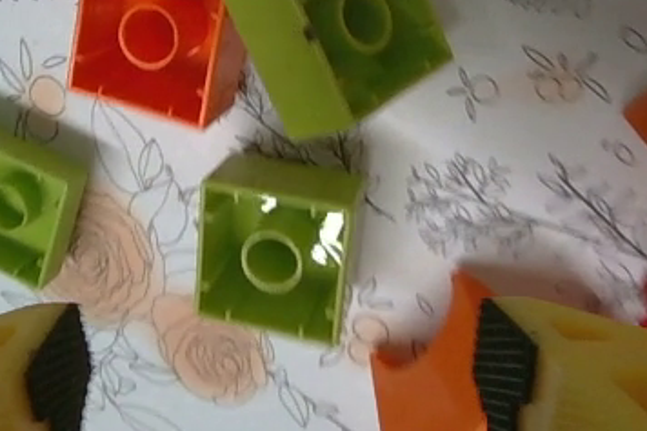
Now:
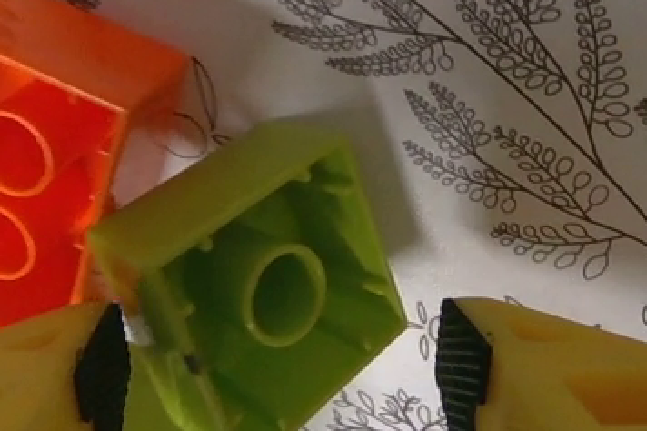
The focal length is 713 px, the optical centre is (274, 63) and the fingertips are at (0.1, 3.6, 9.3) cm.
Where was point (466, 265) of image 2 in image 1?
[491, 27]
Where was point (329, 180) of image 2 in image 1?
out of view
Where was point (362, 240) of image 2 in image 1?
[414, 0]
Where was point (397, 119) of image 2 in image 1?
out of view
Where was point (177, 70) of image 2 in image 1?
out of view
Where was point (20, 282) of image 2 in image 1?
[167, 67]
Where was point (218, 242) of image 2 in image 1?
out of view
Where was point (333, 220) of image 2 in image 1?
out of view
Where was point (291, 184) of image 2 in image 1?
out of view
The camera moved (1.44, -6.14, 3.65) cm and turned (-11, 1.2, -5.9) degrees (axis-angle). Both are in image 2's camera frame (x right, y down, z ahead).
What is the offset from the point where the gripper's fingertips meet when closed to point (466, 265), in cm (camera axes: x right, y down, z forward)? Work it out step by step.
In image 1: (491, 27)
Lens distortion: small
Corrected for the turn = (491, 27) rotated by (11, -1.2, 5.9) degrees = (490, -90)
Disparity in y = -90 - 265 = -355 px
Pixels from centre = -90 - 63 = -153 px
Depth = (focal length × move down - pixels from centre × move ahead) / disparity = (713 × (-6.14) - (-153) × 3.65) / (-355) = (-4377.82 - (-558.45)) / (-355) = -3819.37 / (-355) = 10.8 cm
Right of the camera = (x - centre x) × depth / focal length = (466 - 274) × 10.8 / 713 = 2.9 cm
Down from the camera = (y - centre y) × depth / focal length = (265 - 63) × 10.8 / 713 = 3.1 cm
Offset = (right, down, depth) - fingertips = (2.9, 3.1, 10.8) - (0.1, 3.6, 9.3) = (2.8, -0.5, 1.5) cm
If I closed now, would that point be between the fingertips? no
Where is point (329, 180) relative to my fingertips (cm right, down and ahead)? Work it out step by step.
In image 1: out of view, so can't triangulate
Depth by eye ≈ 9.6 cm
Right of the camera = (x - centre x) × depth / focal length = (329 - 274) × 9.6 / 713 = 0.7 cm
Down from the camera = (y - centre y) × depth / focal length = (180 - 63) × 9.6 / 713 = 1.6 cm
Offset = (right, down, depth) - fingertips = (0.7, 1.6, 9.6) - (0.1, 3.6, 9.3) = (0.6, -2.0, 0.3) cm
If I closed now, would that point be between the fingertips? maybe
